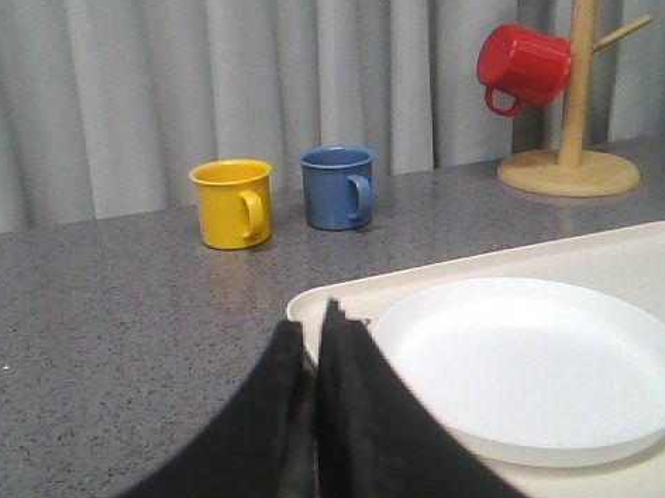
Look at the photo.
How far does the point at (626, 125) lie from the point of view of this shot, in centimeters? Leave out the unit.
93.9
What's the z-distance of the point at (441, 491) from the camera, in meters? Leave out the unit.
0.069
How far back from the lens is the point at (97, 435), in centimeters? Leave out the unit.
40.0
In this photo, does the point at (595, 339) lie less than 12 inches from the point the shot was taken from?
no
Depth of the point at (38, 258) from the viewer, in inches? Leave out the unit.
25.7
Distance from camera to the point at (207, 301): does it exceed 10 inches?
yes
